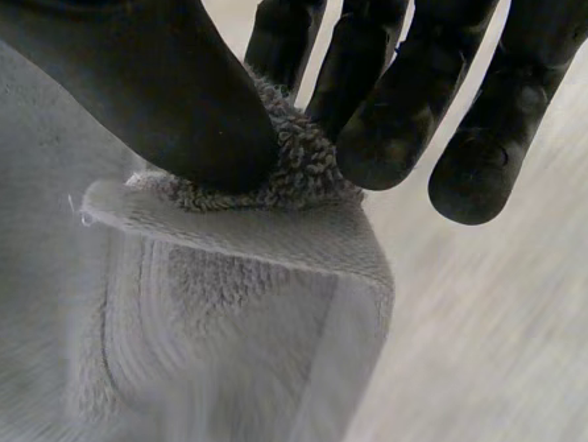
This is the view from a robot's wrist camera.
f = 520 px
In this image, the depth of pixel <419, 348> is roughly 53.0 cm.
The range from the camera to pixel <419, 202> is 55.4 cm.
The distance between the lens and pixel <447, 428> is 50.6 cm.
